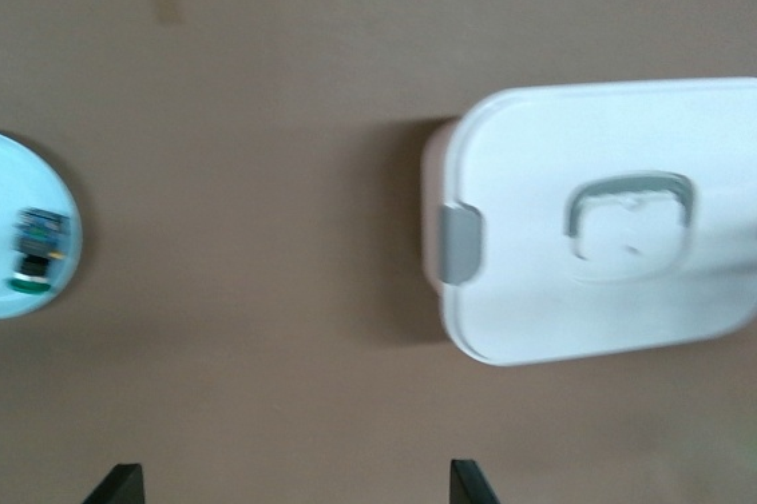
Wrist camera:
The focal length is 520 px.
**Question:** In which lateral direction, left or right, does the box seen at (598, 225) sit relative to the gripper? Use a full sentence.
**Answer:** The side of the gripper that the box seen at (598, 225) is on is the right.

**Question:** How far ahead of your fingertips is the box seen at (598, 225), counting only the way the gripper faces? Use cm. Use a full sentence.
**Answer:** To be level with the box seen at (598, 225), the gripper must still advance 29.5 cm.

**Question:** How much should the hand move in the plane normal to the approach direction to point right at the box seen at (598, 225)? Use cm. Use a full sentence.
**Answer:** In the gripper's frame, pointing the fingers straight at the box seen at (598, 225) calls for a shift of 24.2 cm right and 8.1 cm up.

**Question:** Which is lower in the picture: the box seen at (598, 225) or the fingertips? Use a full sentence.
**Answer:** In the picture, the fingertips appear lower than the box seen at (598, 225).

